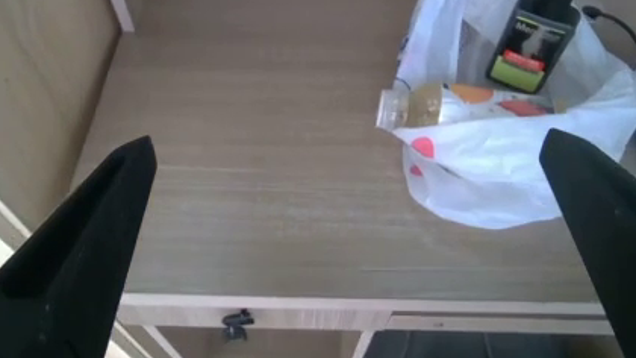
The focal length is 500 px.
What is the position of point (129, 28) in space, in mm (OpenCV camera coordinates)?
(-210, -166, 530)

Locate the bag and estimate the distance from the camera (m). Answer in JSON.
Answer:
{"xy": [498, 149], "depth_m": 0.389}

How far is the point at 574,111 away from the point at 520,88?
12.9 centimetres

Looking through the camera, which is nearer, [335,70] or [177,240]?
[177,240]

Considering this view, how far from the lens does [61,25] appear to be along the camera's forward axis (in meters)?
0.42

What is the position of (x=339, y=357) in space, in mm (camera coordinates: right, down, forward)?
(35, 312, 863)

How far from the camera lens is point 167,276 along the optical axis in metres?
0.39

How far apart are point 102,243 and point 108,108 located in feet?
1.40

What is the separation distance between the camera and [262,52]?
53.4 centimetres

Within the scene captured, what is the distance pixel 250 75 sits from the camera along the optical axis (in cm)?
51.4

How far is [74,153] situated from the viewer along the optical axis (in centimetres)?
46.5

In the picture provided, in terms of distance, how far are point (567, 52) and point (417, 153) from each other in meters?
0.21

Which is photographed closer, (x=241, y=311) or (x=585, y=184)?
(x=585, y=184)

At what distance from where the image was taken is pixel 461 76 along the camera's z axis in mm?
522

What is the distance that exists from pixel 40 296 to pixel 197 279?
0.32m

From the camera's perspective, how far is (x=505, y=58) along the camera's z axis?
488mm

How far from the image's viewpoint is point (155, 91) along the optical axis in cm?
49.3

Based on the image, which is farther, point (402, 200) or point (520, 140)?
point (402, 200)
